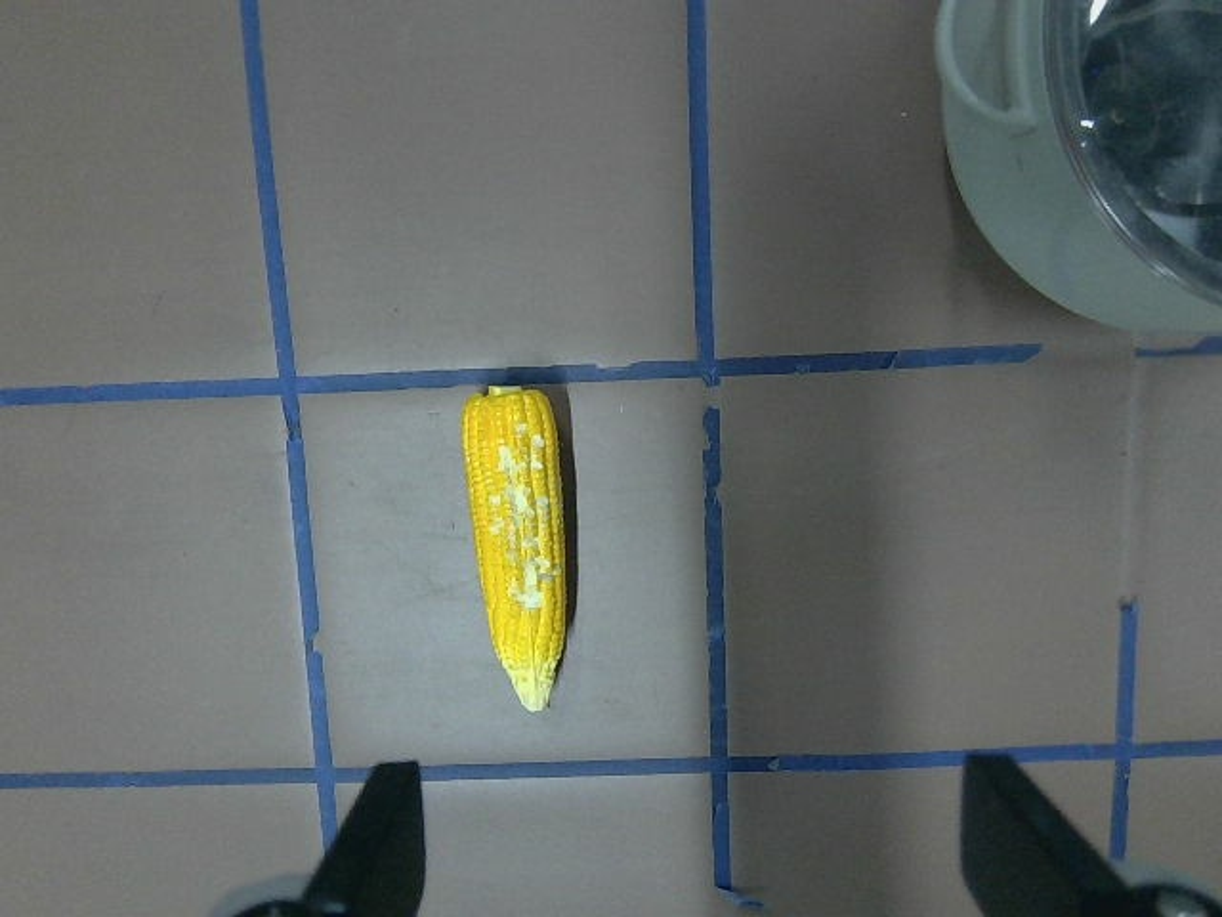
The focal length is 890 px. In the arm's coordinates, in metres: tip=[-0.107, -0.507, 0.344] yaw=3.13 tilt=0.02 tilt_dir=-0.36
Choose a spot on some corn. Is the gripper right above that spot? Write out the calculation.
Corn: pixel (510, 449)
Spot straight below the gripper: (653, 497)
Offset right in the image ≈ -0.073 m
Offset up in the image ≈ 0.033 m
Image right, in the arm's axes = (cos(yaw), sin(yaw)) = (cos(3.13), sin(3.13)) = (-1.000, 0.012)
Image up, in the arm's axes = (-sin(yaw), cos(yaw)) = (-0.012, -1.000)
Move = offset right · image right + offset up · image up = -0.073 · (-1.000, 0.012) + 0.033 · (-0.012, -1.000) = (0.073, -0.034) m
Target = tip + move = (-0.107, -0.507) + (0.073, -0.034) = (-0.034, -0.541) m
Length of the move = √(0.073² + (-0.034)²) = 0.081 m
Lined up (within 0.02 m)? 0.081 ≥ 0.02, so no
